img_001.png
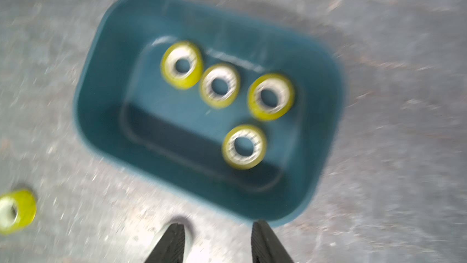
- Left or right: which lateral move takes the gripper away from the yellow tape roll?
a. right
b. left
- a
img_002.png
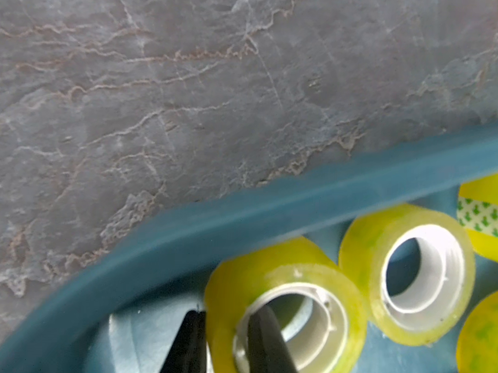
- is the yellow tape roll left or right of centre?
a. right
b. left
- a
